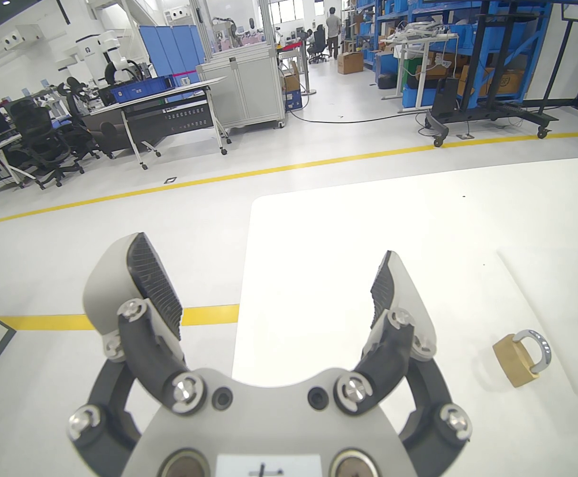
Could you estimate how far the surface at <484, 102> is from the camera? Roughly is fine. 2.2 m
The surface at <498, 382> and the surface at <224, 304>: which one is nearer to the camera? the surface at <498, 382>
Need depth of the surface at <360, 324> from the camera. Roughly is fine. 0.3 m
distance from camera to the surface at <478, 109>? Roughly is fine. 2.1 m
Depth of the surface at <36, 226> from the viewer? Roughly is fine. 2.2 m
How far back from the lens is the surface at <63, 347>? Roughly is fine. 1.1 m
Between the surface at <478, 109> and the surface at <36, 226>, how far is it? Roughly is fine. 4.7 m
